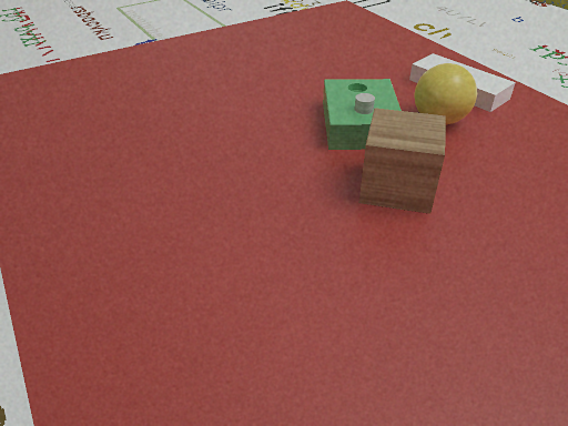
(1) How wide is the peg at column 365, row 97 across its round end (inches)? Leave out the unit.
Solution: 0.5
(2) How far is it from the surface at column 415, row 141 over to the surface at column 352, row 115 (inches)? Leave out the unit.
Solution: 2.7
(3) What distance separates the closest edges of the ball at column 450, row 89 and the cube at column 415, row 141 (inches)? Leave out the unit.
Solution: 1.7
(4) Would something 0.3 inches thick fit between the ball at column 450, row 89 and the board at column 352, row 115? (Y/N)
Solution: Y
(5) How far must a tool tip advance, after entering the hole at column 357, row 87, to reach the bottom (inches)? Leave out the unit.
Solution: 0.2
